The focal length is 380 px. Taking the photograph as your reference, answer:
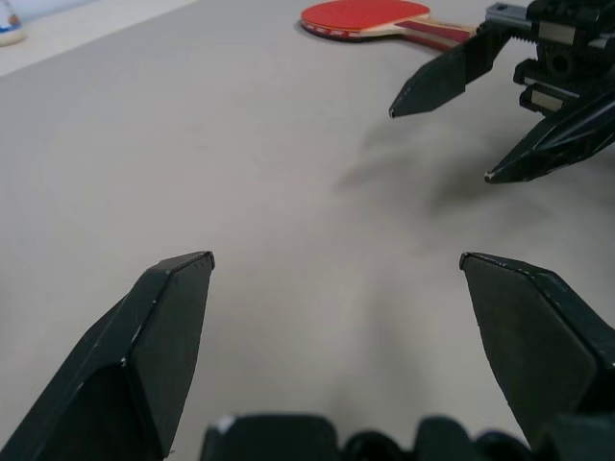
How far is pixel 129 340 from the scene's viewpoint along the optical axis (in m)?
0.061

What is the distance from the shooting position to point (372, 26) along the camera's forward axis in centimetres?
41.7

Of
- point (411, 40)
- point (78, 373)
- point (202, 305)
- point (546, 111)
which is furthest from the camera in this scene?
point (411, 40)

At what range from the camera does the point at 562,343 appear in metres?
0.065

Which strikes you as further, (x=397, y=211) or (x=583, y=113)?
(x=397, y=211)

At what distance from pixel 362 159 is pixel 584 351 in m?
0.197

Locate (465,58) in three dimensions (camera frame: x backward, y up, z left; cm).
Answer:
(-20.2, 9.4, -8.4)

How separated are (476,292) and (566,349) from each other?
3.6 centimetres

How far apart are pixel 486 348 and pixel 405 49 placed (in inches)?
15.14

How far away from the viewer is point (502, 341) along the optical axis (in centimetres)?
8.4

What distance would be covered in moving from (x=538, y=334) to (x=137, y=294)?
7.5 cm

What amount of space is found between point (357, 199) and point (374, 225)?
0.075 ft

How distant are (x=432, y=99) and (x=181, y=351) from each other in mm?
181

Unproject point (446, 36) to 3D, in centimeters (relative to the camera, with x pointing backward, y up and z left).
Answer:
(-36.9, 19.4, -13.4)

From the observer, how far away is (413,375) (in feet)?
0.455

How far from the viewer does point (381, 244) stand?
192 mm

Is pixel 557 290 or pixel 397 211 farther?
pixel 397 211

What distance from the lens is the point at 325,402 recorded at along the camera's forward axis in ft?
0.433

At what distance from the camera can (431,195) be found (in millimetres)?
219

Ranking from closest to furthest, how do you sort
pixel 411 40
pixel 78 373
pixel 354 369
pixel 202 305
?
pixel 78 373 → pixel 202 305 → pixel 354 369 → pixel 411 40

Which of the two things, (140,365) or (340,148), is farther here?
(340,148)

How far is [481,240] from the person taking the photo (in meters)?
0.191

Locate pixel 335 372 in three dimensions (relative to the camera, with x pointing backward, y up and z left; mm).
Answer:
(-142, -52, -10)
